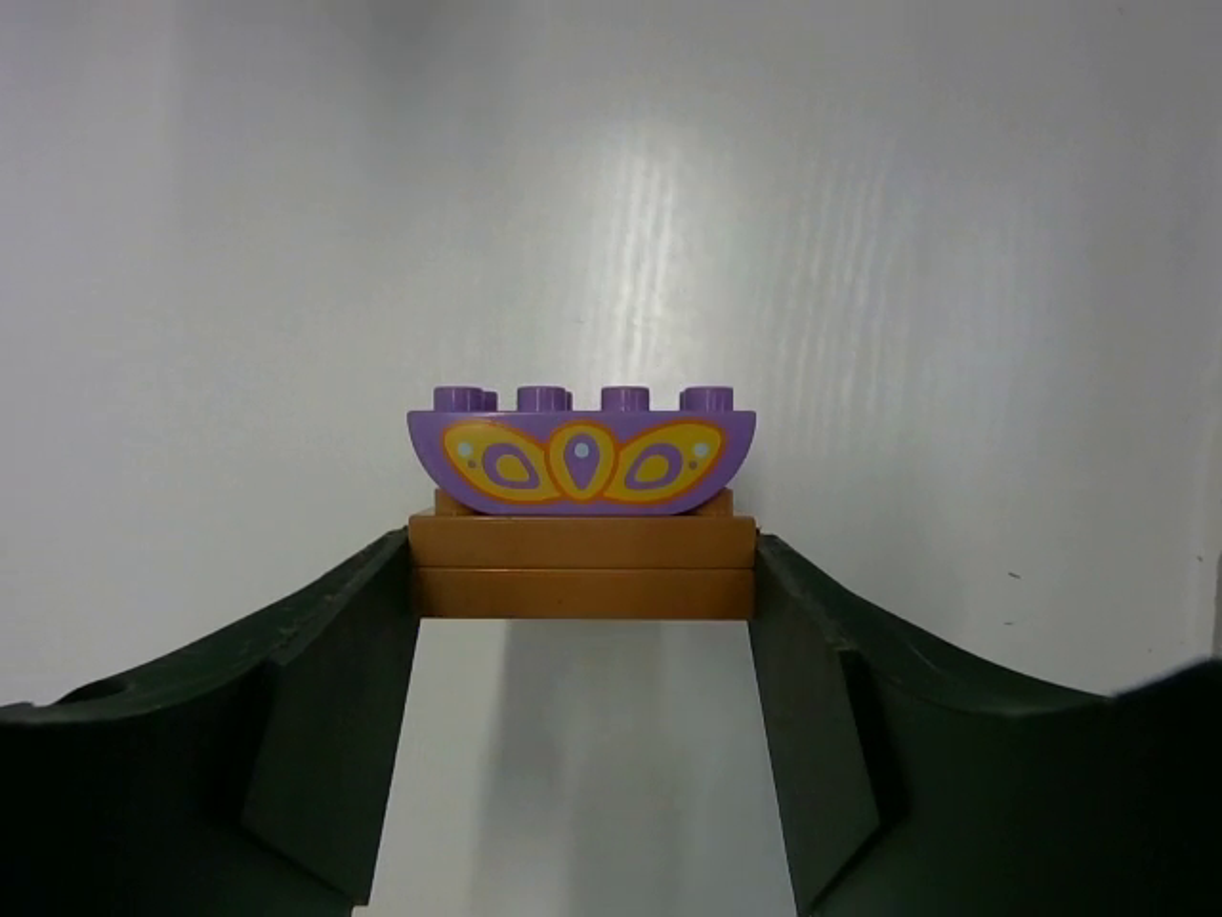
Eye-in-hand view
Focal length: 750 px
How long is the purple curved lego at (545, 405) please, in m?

roughly 0.060 meters

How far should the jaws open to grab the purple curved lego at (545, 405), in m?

roughly 0.019 meters

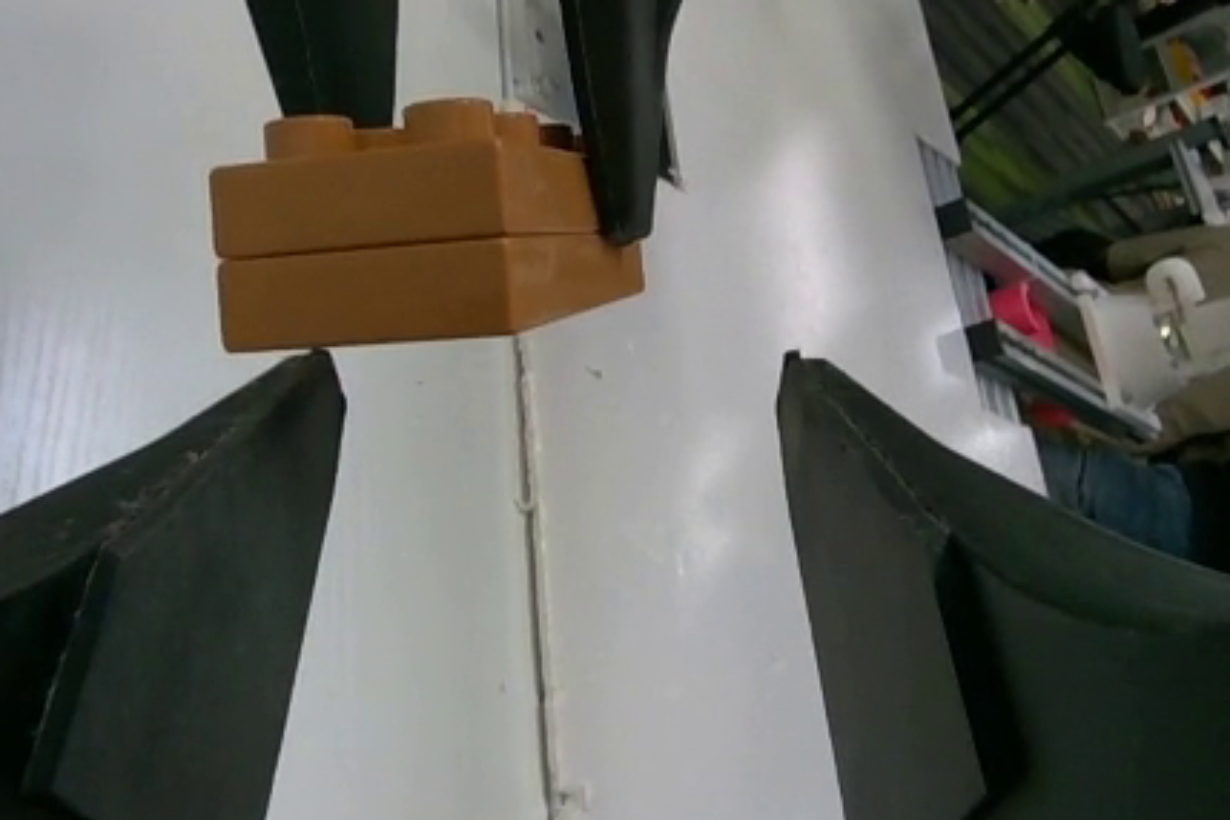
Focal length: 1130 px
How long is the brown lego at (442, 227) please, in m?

roughly 0.044 meters

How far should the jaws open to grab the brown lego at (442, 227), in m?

roughly 0.024 meters

